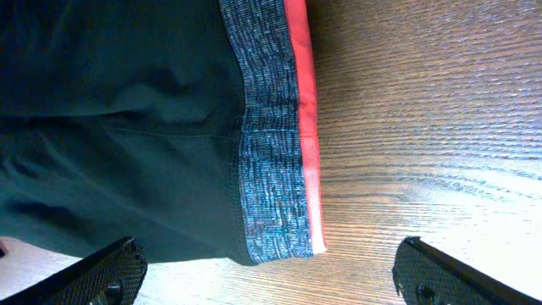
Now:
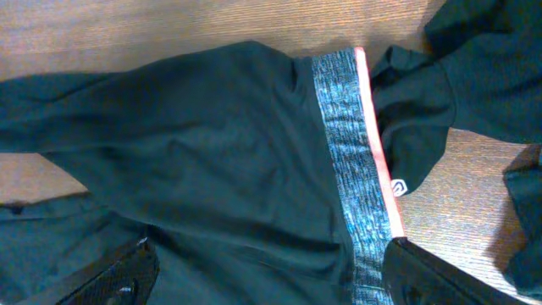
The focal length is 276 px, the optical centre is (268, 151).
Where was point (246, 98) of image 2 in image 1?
out of view
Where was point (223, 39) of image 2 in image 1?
out of view
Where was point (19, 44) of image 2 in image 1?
out of view
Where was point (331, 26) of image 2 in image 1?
out of view
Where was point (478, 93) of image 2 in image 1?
out of view
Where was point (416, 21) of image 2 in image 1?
out of view
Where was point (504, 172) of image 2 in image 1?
out of view
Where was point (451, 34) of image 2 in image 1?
out of view
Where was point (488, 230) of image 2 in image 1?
out of view
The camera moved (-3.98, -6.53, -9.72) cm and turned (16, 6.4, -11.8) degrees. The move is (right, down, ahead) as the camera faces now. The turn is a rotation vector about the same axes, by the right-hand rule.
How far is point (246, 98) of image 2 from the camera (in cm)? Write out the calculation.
Match in image 1: out of view, so can't triangulate
Depth ≈ 27.7 cm
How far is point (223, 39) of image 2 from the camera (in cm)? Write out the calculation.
Match in image 1: out of view, so can't triangulate
Depth ≈ 30.6 cm
